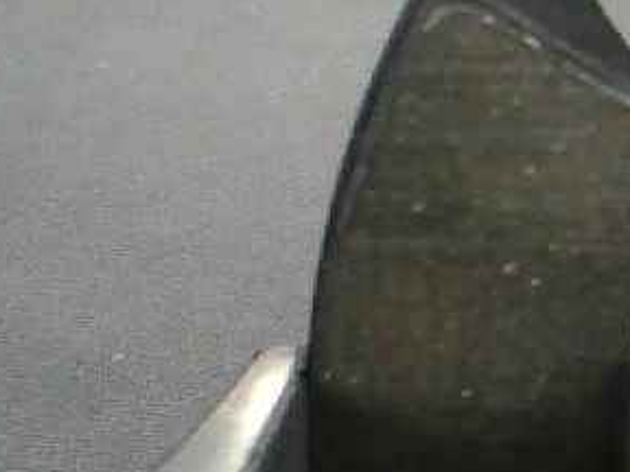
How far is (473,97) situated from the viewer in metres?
0.112

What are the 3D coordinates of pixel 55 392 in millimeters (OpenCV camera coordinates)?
(-101, 61, 457)

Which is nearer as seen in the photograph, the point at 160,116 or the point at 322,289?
the point at 322,289

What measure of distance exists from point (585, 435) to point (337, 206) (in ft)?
0.122

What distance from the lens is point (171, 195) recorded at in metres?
0.551

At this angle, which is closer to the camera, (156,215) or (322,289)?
(322,289)

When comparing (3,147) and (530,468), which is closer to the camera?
(530,468)

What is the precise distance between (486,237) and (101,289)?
403mm

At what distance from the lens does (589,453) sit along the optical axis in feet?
0.392

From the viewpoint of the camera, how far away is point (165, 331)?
47.7 centimetres

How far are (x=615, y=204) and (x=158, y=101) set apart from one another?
0.524m

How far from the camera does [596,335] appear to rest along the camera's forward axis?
0.379 ft

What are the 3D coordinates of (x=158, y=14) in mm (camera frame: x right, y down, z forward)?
(-98, -141, 699)

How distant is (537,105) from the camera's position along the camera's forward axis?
0.111 meters

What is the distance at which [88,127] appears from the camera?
602 millimetres

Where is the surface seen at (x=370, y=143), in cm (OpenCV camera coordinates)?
(0.6, -1.0, 11.4)

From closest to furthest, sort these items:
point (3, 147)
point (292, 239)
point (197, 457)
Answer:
1. point (197, 457)
2. point (292, 239)
3. point (3, 147)

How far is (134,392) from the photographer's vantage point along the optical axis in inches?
17.77

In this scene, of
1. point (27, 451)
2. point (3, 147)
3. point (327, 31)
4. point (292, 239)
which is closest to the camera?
point (27, 451)

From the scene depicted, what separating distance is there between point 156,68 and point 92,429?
0.269 meters

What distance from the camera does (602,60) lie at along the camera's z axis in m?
0.109
